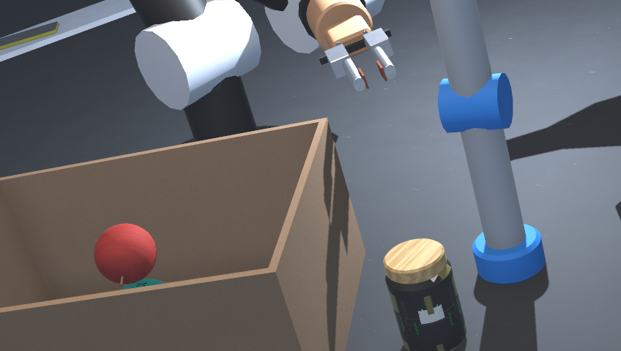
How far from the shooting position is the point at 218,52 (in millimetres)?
1325

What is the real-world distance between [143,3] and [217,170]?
28.1 cm

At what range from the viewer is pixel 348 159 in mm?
1435

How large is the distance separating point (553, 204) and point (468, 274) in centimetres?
15.1

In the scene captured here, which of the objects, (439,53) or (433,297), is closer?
(433,297)

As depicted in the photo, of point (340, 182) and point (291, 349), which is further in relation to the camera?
point (340, 182)

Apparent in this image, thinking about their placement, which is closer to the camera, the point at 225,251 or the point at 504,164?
the point at 504,164

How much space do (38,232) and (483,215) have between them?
52.9 cm

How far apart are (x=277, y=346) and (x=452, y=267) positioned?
11.29 inches

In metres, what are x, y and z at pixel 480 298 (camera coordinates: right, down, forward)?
(0.169, 0.123, 1.065)

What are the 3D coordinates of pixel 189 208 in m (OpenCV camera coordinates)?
(-0.137, 0.037, 1.207)

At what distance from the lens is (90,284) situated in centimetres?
128.0

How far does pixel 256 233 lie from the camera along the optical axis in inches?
47.61

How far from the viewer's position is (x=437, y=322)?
3.212ft

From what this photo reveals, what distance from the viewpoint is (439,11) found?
96.6 centimetres

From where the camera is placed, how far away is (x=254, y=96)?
5.731ft

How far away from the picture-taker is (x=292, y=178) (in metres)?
1.168

